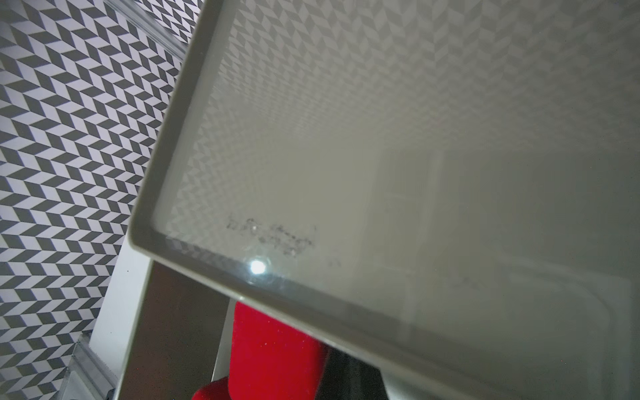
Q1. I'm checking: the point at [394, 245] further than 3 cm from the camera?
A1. yes

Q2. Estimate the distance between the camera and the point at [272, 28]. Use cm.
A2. about 9.7 cm

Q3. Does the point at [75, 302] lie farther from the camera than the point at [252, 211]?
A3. yes

